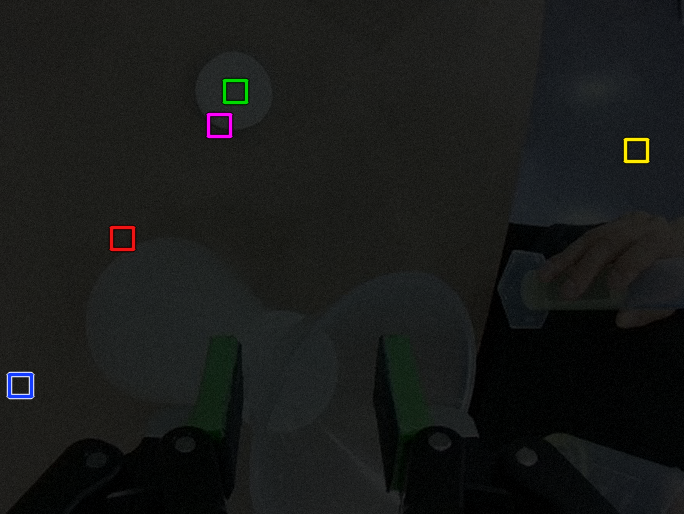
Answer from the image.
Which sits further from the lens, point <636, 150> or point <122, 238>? point <636, 150>
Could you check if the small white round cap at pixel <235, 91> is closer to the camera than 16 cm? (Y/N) N
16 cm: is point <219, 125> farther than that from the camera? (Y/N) Y
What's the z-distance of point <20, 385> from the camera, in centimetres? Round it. 29 cm
